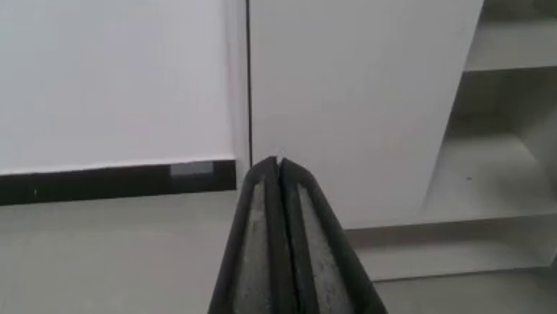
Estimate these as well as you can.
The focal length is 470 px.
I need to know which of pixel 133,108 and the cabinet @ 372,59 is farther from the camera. pixel 133,108
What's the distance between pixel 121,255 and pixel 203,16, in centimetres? 45.0 cm
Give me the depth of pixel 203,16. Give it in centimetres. 78.7 cm
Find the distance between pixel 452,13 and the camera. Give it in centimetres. 56.0 cm
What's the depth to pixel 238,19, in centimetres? 51.3 cm
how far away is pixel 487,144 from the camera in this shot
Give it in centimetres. 90.9 cm
